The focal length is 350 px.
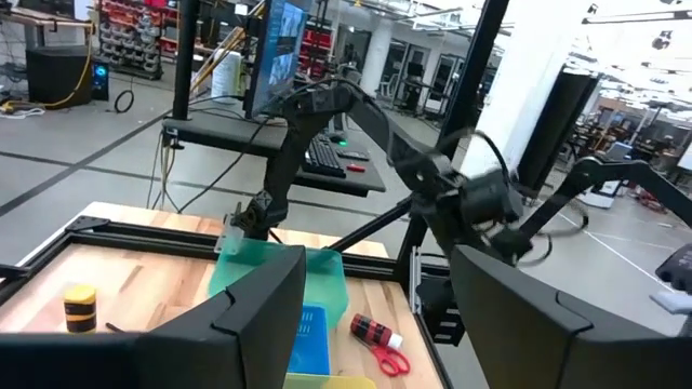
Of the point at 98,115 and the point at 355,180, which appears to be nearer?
the point at 355,180

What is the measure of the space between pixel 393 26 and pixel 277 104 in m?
4.47

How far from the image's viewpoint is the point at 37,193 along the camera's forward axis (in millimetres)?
2361

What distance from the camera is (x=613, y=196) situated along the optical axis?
5131 millimetres

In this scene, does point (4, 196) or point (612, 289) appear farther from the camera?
point (612, 289)

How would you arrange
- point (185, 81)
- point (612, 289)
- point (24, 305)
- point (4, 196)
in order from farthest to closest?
point (612, 289) → point (4, 196) → point (185, 81) → point (24, 305)

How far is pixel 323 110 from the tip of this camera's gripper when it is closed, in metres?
0.51

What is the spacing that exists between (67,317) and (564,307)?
617 mm

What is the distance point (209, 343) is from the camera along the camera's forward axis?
48 millimetres

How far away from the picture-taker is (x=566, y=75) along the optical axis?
13.723 feet

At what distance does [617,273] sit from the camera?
3.26m

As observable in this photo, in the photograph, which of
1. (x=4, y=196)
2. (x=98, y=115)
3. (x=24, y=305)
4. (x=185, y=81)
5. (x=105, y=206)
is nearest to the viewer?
(x=24, y=305)

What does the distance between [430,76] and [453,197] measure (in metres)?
5.37

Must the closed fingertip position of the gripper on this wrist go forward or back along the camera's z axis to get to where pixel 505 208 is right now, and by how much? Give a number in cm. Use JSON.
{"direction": "forward", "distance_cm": 35.0}

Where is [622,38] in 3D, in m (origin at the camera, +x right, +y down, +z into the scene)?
(3.607, -2.109, 4.573)

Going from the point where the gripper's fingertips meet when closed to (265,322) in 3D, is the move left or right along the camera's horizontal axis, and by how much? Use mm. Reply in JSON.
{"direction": "left", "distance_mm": 27}

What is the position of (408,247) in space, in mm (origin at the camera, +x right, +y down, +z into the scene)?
(141, 119, 835)

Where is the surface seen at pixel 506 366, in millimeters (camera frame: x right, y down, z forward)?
(35, 37, 77)

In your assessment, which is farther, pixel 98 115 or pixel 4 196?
pixel 98 115

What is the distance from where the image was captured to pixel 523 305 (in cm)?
7.0

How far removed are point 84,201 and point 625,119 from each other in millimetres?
6224

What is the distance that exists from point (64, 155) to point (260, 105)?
9.310 feet

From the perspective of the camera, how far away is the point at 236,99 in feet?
4.98

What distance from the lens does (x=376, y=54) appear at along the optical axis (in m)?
5.30

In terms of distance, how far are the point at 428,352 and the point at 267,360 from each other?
681 mm

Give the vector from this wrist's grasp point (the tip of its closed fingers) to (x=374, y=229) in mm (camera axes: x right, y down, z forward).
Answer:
(48, 53, 686)

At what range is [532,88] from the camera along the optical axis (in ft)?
11.87
